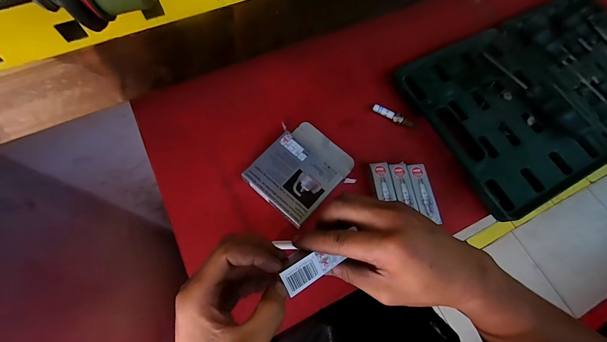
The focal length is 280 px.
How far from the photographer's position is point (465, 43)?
0.470 meters

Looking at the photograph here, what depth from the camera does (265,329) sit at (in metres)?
0.210

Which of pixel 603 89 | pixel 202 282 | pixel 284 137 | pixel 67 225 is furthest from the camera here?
pixel 67 225

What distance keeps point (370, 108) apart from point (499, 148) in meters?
0.192

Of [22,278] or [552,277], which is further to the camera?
[552,277]

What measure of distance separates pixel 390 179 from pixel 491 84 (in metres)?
0.229

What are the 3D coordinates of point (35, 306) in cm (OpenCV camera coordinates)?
(-38.1, 19.2, 40.5)

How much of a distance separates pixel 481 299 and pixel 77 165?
25.55 inches

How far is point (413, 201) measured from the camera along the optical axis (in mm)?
373

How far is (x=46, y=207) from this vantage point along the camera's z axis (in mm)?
518

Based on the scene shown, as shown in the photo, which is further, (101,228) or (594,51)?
(101,228)

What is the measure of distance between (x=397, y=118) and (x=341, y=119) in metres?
0.082

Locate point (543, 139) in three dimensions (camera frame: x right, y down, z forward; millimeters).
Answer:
(349, -45, 414)

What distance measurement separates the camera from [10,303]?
1.218 ft

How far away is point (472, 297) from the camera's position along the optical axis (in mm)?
237

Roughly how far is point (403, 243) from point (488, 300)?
0.097m

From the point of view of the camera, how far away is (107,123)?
1.678ft

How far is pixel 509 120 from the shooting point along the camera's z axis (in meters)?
0.425

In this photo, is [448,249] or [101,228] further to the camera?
[101,228]

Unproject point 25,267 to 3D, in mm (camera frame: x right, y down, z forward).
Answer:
(-404, 141, 414)

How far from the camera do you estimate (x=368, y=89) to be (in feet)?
1.462

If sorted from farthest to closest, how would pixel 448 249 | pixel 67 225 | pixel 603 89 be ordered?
pixel 67 225 → pixel 603 89 → pixel 448 249

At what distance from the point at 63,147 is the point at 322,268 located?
505mm
